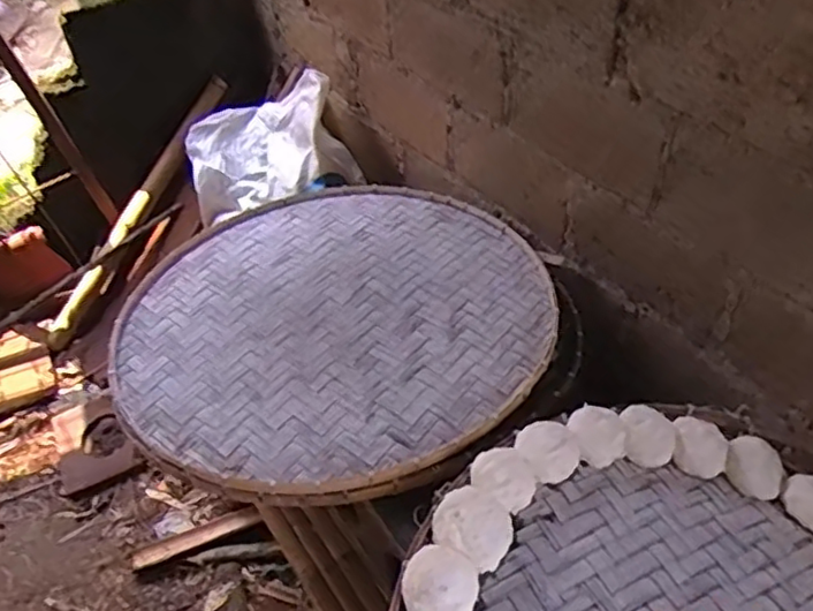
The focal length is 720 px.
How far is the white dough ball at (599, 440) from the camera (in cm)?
98.0
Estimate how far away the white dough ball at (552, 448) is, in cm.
94.9
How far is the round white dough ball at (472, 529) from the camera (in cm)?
87.3
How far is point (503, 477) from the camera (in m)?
0.891
